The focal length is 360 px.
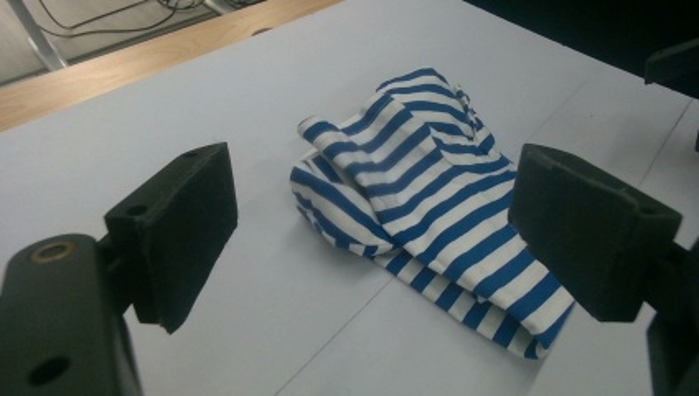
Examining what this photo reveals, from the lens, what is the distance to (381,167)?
26.0 centimetres

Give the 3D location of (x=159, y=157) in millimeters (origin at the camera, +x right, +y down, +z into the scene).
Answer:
(-150, -32, 280)

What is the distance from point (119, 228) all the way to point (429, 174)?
0.216 meters

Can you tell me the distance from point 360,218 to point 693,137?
35.7cm

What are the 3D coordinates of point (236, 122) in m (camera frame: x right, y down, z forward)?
(-0.098, -0.065, 0.311)

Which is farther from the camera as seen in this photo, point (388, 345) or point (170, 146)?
point (170, 146)

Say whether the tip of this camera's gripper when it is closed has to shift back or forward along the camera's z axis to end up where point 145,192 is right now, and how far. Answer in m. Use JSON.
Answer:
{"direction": "back", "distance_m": 0.033}

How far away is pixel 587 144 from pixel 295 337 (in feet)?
1.013

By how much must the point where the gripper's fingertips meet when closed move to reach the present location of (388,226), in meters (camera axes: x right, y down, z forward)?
(0.020, 0.023, 0.118)

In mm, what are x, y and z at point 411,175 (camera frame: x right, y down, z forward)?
(44, -16, 258)

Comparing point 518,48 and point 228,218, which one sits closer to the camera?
point 228,218

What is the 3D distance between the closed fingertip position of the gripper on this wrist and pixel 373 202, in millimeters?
119

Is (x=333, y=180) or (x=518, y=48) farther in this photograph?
(x=518, y=48)

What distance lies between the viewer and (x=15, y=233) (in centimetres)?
23.1

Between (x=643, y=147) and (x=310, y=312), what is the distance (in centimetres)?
34.0

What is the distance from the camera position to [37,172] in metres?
0.264

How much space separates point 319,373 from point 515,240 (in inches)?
5.53

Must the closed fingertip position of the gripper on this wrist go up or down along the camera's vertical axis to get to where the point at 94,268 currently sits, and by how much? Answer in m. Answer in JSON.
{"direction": "down", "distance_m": 0.017}

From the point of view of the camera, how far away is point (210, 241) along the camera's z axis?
0.089 m

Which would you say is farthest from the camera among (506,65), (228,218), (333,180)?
(506,65)

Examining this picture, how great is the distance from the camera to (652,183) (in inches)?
11.89

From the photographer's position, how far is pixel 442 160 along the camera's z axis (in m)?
0.260

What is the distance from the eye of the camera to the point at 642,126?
0.350m

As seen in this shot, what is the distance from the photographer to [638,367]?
0.687 ft

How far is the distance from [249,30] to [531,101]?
345 millimetres

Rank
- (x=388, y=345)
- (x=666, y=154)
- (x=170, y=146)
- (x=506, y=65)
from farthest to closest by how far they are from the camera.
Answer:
(x=506, y=65), (x=666, y=154), (x=170, y=146), (x=388, y=345)

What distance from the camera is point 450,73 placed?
381 mm
